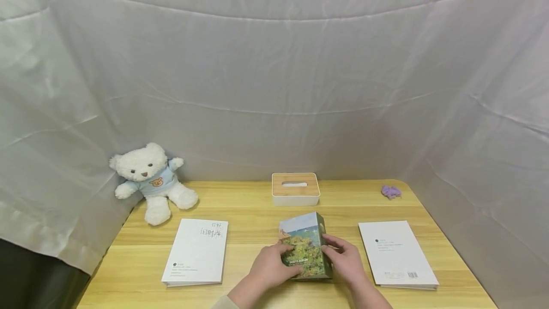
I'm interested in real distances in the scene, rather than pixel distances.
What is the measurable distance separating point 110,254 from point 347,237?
0.694 meters

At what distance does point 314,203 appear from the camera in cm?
73.3

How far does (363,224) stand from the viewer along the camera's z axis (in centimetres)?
65.1

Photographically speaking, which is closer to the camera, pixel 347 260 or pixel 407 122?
pixel 347 260

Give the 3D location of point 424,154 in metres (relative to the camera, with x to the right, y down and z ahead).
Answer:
(0.512, 0.001, 0.694)

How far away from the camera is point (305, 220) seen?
1.990ft

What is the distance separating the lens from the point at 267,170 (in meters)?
0.776

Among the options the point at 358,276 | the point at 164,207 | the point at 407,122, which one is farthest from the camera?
the point at 164,207

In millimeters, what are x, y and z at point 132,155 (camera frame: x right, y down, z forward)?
(-439, 4, 635)

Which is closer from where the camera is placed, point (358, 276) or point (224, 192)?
point (358, 276)

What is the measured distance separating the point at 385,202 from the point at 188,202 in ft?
2.269

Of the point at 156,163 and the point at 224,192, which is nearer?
the point at 156,163

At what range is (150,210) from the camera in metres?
0.633

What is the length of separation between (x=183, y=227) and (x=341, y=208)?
51.9cm

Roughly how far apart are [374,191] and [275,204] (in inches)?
15.10

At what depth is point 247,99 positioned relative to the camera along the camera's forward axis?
0.536 meters

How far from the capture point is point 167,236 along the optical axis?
0.627 metres

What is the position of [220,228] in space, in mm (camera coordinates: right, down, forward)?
(-162, 250, 629)

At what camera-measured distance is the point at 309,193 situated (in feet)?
2.294

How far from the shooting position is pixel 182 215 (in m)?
0.692

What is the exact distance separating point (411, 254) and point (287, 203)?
1.248 feet

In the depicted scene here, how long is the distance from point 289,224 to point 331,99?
0.418 meters

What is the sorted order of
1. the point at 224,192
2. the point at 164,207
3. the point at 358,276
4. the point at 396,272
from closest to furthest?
the point at 358,276 < the point at 396,272 < the point at 164,207 < the point at 224,192
